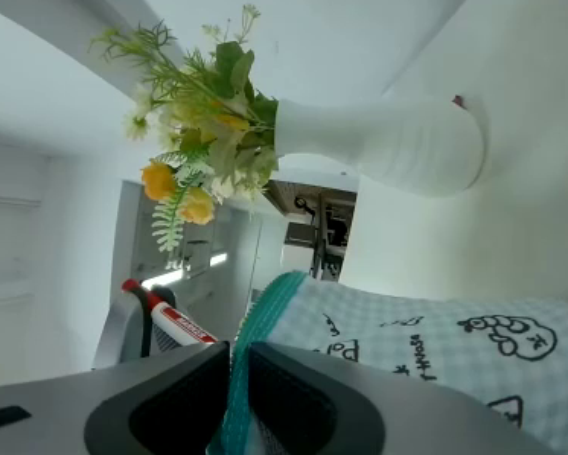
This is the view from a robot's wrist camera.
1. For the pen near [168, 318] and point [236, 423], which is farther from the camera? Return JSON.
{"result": "pen near [168, 318]"}
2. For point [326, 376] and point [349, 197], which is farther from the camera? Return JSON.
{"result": "point [349, 197]"}
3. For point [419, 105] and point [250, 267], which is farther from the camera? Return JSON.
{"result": "point [250, 267]"}
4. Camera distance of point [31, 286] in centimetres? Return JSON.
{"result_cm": 140.8}
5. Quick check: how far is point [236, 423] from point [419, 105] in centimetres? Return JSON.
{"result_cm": 26.8}
